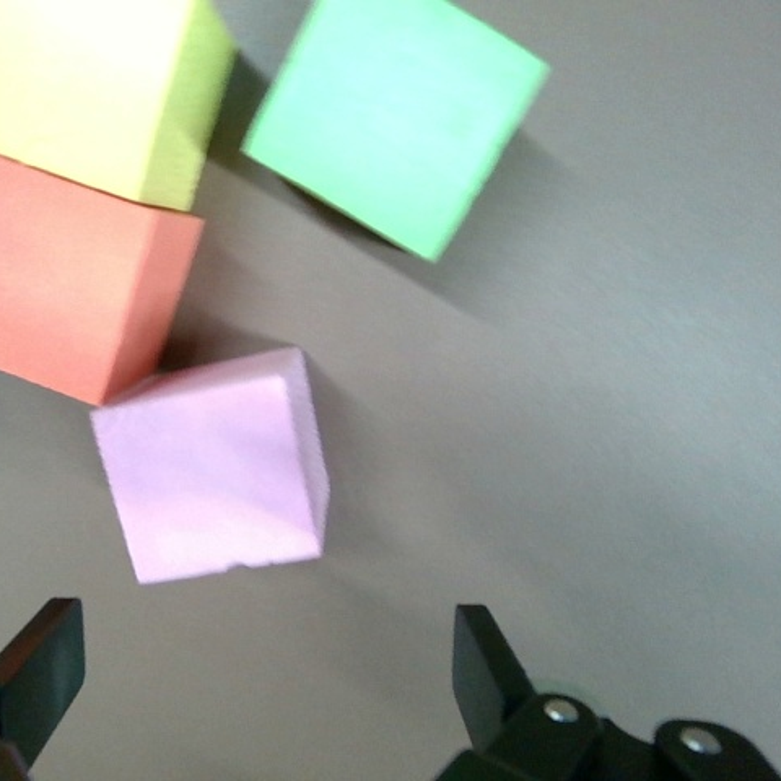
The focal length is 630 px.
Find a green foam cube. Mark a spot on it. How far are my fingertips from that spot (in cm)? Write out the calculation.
Where the fingertips would meet: pixel (269, 635), depth ≈ 16.4 cm
Green foam cube: pixel (396, 101), depth ≈ 16.8 cm
Forward = object depth - fingertip depth = 16.8 - 16.4 = 0.4 cm
Right of the fingertips ≈ 3.4 cm
Down from the fingertips ≈ -14.1 cm
Distance = sqrt(forward^2 + right^2 + down^2) = sqrt(0.4^2 + 3.4^2 + (-14.1)^2) = 14.5 cm
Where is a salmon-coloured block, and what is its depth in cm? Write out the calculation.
Position in the image: (61, 280)
Opposite edges: (22, 376), (81, 188)
Span in pixels = sqrt((81 - 22)^2 + (376 - 188)^2) = 197 px
Physical span ≈ 6.0 cm
Distance = focal length * physical span / span in pixels = 630 * 6.0 / 197 = 19.2 cm
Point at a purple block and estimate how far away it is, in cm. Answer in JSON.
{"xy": [212, 448], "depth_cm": 19.4}
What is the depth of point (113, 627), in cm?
28.0
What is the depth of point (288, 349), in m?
0.243
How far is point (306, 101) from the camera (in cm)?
16.9
